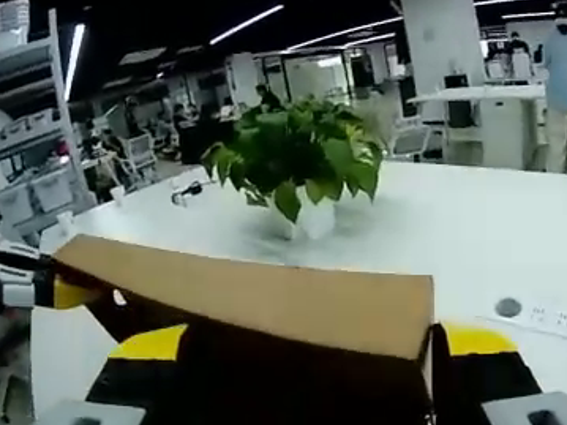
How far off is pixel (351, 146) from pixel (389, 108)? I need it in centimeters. 439.2 cm
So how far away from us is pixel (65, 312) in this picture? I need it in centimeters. 60.5 cm
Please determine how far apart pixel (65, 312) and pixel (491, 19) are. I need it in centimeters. 665.9 cm
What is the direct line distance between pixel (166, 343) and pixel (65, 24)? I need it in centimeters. 480.3 cm
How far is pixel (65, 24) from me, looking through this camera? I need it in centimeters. 312.7 cm
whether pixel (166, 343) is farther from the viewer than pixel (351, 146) no
